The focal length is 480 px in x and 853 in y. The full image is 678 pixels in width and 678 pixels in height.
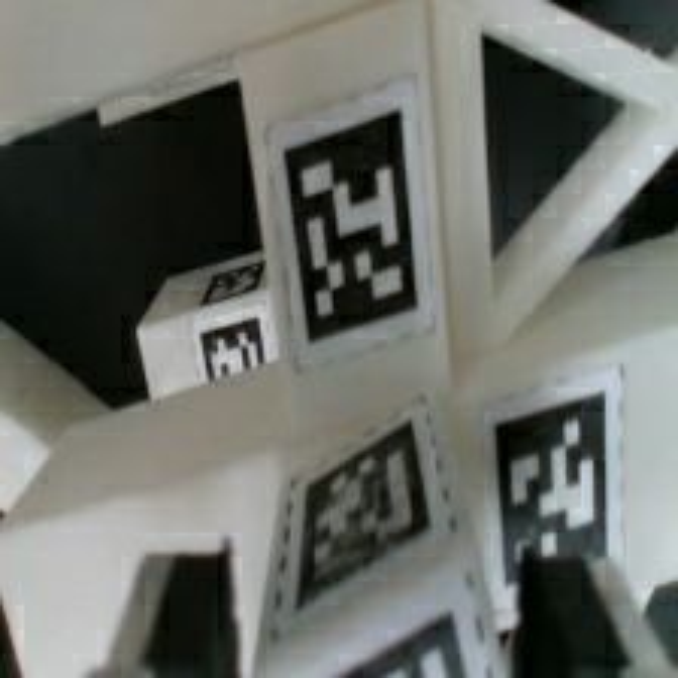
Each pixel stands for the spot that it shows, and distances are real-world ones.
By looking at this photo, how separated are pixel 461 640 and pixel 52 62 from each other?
8.5 centimetres

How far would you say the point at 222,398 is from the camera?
0.114 meters

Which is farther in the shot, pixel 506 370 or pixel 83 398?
pixel 83 398

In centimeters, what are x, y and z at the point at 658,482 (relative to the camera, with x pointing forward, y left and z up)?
(9.5, -6.2, -1.7)

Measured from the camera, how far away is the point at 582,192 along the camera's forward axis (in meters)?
0.096

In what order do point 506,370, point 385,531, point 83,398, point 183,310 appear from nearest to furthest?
point 385,531, point 506,370, point 183,310, point 83,398

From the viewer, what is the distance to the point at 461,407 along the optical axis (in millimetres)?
93

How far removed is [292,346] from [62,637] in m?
0.066

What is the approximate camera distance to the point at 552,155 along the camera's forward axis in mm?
177

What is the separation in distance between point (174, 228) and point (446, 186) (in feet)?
0.413

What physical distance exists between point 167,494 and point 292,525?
31mm

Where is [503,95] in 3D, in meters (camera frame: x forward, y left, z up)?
(0.173, -0.058, 0.048)

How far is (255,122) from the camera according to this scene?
8.4 cm

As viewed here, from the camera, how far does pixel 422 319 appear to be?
0.296 feet

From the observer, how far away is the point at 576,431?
0.306 ft

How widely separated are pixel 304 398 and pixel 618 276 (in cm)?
7.0

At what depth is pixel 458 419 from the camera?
9.3 cm

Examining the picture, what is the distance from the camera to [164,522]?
10.1cm

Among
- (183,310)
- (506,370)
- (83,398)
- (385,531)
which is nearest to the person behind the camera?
(385,531)

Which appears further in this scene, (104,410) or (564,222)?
(104,410)

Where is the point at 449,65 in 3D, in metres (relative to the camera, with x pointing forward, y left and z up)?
(0.089, -0.020, 0.028)

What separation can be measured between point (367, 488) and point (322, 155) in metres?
0.034

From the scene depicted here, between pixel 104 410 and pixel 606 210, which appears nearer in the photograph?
pixel 606 210
